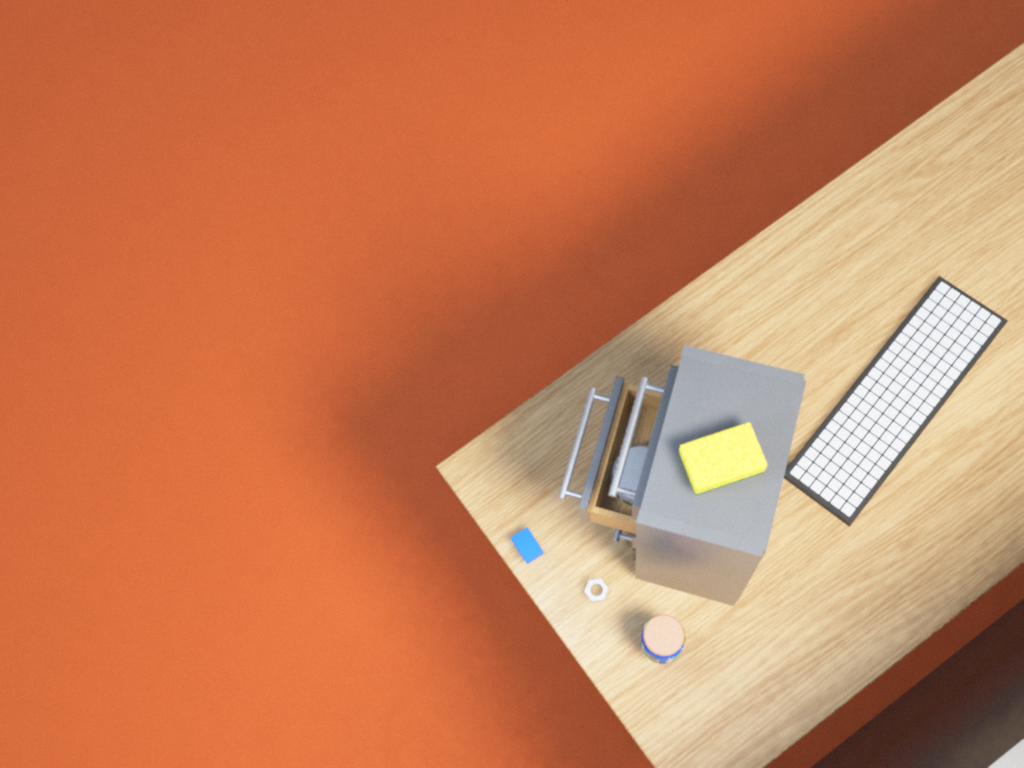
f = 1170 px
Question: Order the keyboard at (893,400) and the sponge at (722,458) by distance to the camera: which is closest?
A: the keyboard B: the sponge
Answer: B

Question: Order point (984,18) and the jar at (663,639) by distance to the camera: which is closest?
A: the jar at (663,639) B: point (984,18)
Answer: A

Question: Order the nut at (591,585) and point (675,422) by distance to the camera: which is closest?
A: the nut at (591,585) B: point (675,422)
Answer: B

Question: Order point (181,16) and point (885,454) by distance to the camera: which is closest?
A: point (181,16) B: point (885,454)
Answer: B

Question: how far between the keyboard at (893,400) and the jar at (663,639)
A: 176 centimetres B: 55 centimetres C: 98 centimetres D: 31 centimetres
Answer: B

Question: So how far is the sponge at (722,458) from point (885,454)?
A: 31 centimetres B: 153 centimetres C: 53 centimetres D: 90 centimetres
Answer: C

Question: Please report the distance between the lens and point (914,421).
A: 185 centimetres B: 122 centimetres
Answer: A

